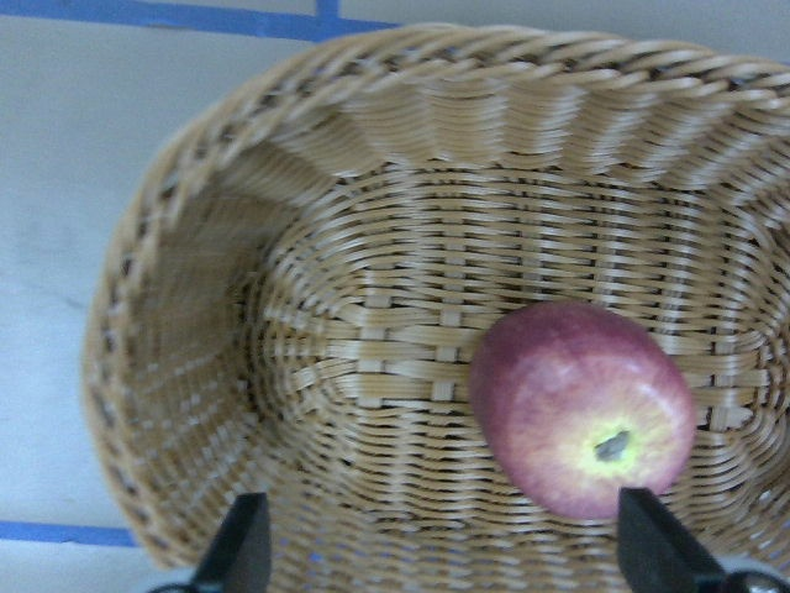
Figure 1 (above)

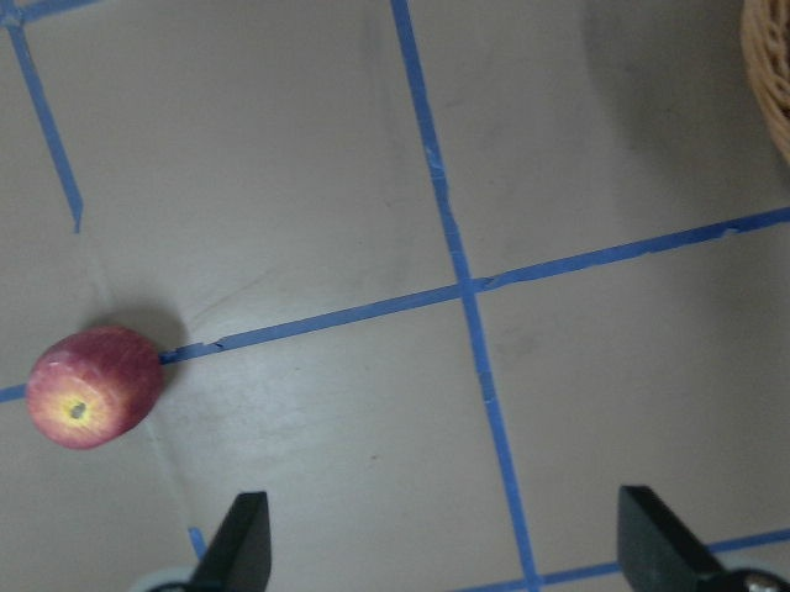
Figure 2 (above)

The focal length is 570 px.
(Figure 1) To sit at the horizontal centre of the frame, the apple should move left.
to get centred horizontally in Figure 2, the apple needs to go right.
